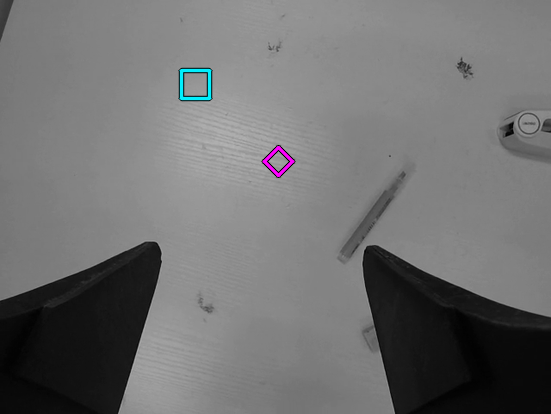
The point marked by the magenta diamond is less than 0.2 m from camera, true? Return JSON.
{"answer": false}
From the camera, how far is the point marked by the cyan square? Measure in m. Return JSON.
{"answer_m": 0.346}
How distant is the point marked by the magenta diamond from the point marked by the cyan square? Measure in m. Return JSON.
{"answer_m": 0.119}
